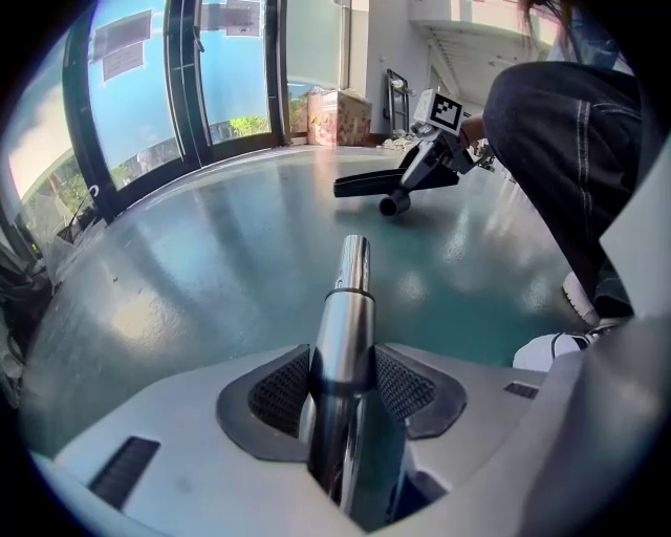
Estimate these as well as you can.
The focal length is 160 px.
Operator: Which one's further back, the spot at pixel (x=418, y=183) or the spot at pixel (x=358, y=121)?
Robot: The spot at pixel (x=358, y=121) is further away.
Operator: The spot at pixel (x=256, y=180) vs the spot at pixel (x=331, y=197): is the first one nearer the camera?
Robot: no
Operator: Could you check which is nearer to the camera, the spot at pixel (x=198, y=267) or the spot at pixel (x=224, y=153)?
Robot: The spot at pixel (x=198, y=267) is closest.
